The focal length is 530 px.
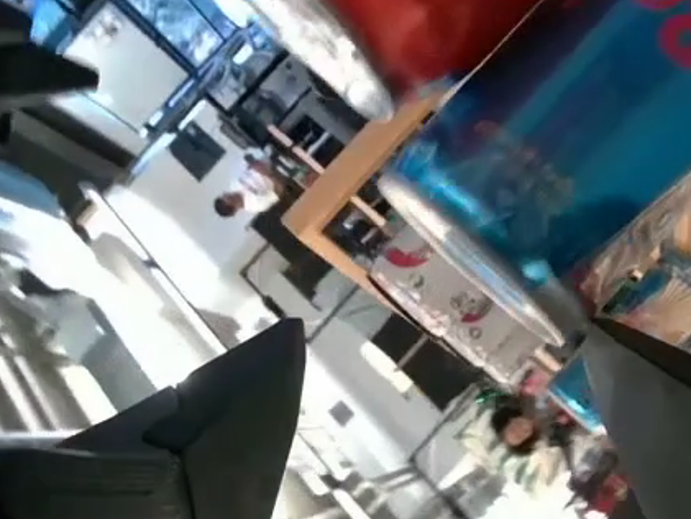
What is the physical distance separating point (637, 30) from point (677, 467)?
7.2 centimetres

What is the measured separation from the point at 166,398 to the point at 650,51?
0.10m

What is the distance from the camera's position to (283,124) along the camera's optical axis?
3095 mm

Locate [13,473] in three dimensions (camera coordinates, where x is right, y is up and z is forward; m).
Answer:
(-0.022, -0.015, 0.038)

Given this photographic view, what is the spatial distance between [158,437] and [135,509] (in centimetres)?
1.1

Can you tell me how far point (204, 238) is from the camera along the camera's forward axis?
353.4 cm

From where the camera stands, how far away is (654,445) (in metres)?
0.08

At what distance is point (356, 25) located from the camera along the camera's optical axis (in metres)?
0.09

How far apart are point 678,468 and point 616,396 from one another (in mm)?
17

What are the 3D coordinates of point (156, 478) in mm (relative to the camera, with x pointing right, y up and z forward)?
(-19, -22, 55)

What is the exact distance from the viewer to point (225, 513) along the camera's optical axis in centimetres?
7.2

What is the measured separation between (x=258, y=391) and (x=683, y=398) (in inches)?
2.41

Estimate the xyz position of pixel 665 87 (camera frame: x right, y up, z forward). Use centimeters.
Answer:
(5.7, 3.0, 8.8)

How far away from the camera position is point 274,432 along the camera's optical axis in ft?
0.29

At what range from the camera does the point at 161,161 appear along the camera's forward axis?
360.6cm

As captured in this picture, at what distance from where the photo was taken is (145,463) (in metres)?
0.05

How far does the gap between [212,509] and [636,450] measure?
66mm

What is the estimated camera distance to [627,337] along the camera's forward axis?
8.9 cm
